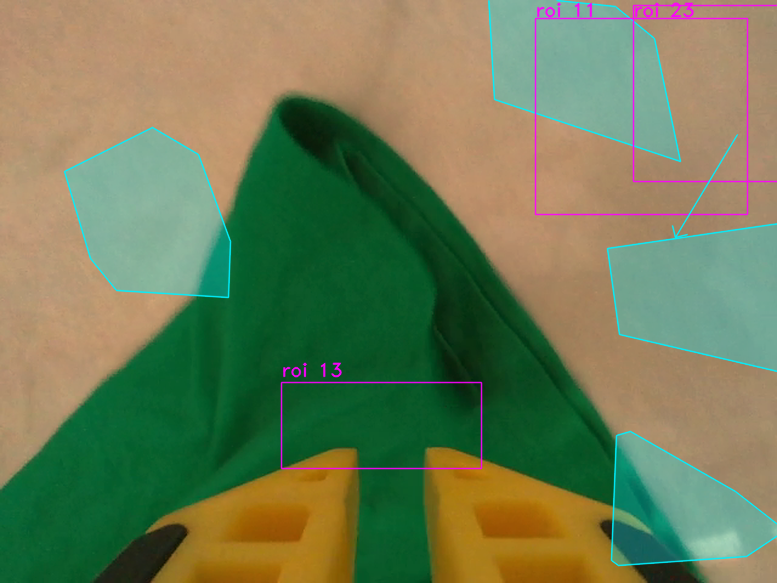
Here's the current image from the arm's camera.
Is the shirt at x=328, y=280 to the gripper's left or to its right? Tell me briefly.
Confirmed: left.
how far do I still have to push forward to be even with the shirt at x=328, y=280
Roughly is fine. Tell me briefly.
3 in or so.
